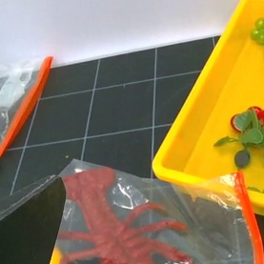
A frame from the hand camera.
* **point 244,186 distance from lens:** 38 cm
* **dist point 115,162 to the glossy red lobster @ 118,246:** 16 cm
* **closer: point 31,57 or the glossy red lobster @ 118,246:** The glossy red lobster @ 118,246
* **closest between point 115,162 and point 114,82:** Point 115,162
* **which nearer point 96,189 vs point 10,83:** Point 96,189
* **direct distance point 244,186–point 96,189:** 19 cm
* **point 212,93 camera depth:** 53 cm
